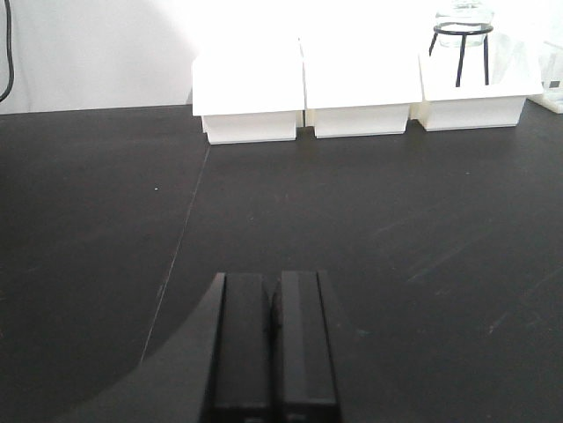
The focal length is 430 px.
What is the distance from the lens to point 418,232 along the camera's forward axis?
41.6 cm

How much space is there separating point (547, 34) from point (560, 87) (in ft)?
0.476

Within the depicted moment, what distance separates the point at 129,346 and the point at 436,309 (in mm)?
227

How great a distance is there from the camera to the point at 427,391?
269 mm

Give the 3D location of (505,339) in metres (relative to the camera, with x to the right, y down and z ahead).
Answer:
(0.160, 0.100, 0.300)

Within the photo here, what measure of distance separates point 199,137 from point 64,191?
8.19 inches

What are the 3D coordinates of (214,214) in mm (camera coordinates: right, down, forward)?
(-61, 23, 466)

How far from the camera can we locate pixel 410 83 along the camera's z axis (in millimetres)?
588

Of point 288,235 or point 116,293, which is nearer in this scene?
point 116,293

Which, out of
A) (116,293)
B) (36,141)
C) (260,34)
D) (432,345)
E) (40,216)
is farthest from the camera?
(260,34)

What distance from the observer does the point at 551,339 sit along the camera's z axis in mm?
297

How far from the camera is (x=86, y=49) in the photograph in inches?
30.11

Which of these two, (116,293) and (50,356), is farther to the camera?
(116,293)

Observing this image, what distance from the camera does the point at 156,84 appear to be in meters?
0.798

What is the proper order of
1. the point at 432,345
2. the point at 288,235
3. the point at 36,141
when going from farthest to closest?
1. the point at 36,141
2. the point at 288,235
3. the point at 432,345

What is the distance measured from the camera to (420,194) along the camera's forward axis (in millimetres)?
476

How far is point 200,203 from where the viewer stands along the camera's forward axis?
49.0 cm

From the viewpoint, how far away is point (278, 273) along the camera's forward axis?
37.5 cm

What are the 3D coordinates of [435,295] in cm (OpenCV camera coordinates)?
(12.8, 8.0, 34.0)

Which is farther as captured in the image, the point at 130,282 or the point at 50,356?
the point at 130,282

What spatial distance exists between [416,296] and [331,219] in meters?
0.128

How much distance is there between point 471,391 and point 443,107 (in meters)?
0.429

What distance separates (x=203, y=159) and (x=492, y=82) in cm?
46.0
